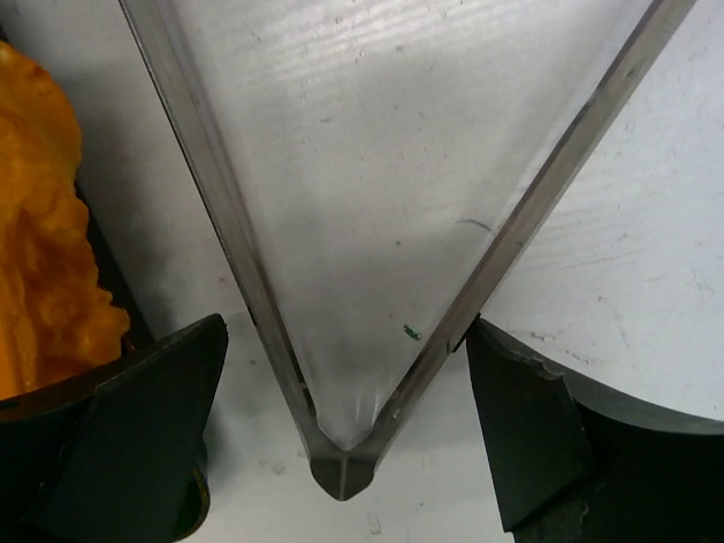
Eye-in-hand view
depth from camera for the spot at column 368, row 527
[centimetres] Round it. 20
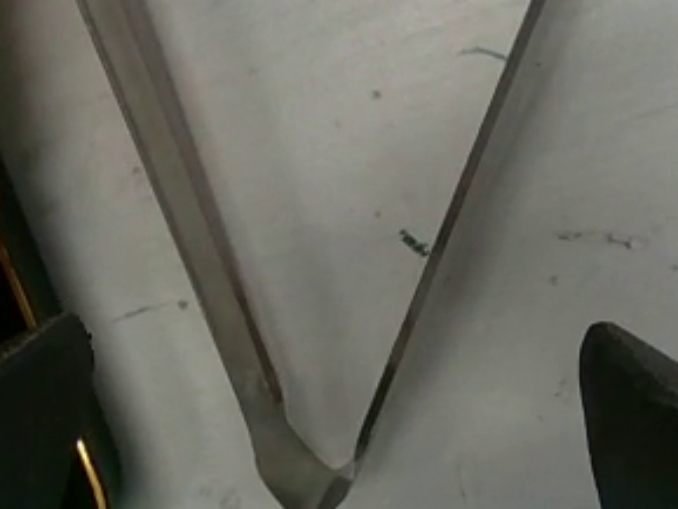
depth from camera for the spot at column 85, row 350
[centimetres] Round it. 15
